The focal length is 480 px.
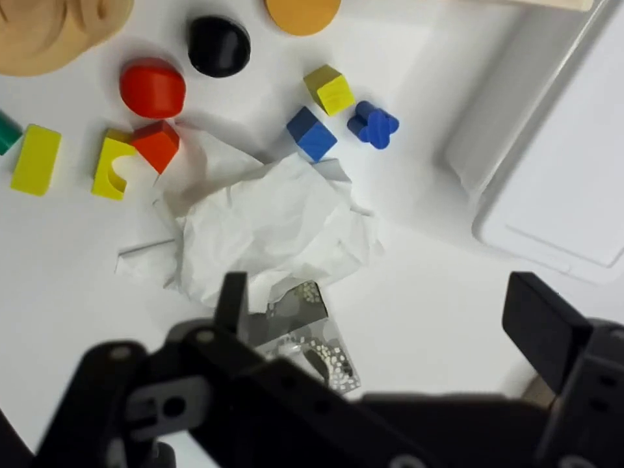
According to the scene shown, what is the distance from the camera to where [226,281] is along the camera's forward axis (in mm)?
147

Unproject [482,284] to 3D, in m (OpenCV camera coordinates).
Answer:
(0.234, 0.069, 0.671)

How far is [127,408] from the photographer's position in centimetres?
9.4

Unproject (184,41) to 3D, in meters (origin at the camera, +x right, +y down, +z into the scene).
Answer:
(-0.121, -0.182, 0.444)

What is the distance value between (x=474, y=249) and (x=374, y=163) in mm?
197

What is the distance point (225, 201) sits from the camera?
0.455 metres

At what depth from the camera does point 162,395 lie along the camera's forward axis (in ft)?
0.360

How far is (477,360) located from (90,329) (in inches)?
21.85

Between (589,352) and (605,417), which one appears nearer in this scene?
(605,417)

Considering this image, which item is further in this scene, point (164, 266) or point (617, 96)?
point (164, 266)

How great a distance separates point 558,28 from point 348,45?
0.190 metres

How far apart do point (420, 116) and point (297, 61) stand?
0.152 metres

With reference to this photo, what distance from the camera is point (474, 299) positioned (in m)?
0.683

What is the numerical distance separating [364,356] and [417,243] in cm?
18.9

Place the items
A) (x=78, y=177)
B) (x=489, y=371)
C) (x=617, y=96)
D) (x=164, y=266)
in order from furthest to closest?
(x=489, y=371), (x=164, y=266), (x=78, y=177), (x=617, y=96)

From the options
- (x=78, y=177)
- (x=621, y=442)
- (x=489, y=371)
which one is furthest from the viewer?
(x=489, y=371)

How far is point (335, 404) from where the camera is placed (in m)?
0.086

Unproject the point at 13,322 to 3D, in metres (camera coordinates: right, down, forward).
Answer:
(-0.349, 0.103, 0.539)

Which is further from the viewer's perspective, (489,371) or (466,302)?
(489,371)

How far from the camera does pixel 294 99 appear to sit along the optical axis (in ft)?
1.618

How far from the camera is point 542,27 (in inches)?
18.64

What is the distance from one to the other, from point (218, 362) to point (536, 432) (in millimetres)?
64

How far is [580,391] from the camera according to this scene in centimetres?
9.2
